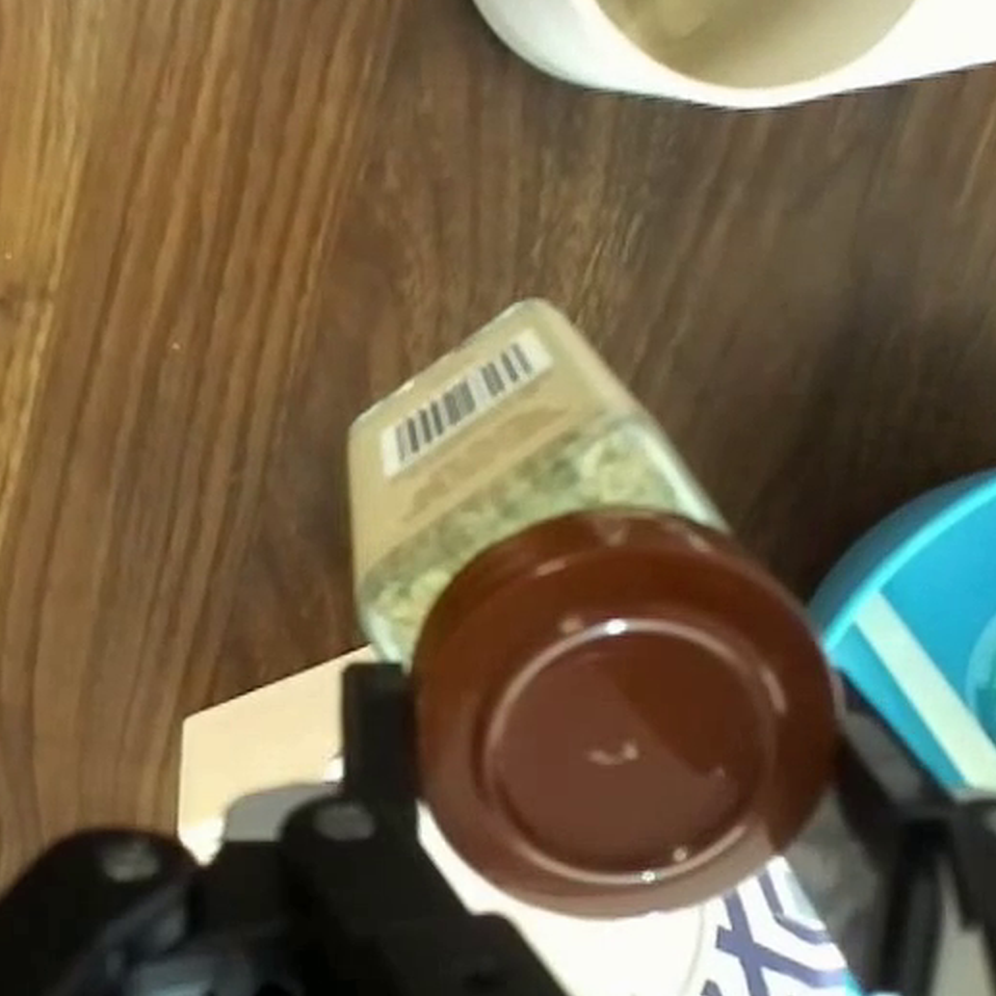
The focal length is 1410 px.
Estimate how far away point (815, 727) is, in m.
0.149
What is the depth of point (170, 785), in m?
0.404
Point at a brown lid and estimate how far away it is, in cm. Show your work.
Location: (625, 684)
Edge pixels: (419, 728), (834, 695)
Span in pixels = √((834 - 419)² + (728 - 695)²) = 416 px
Real span ≈ 4.4 cm
Depth = focal length × real span / span in pixels = 1410 × 4.4 / 416 = 14.9 cm
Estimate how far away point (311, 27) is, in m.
0.332
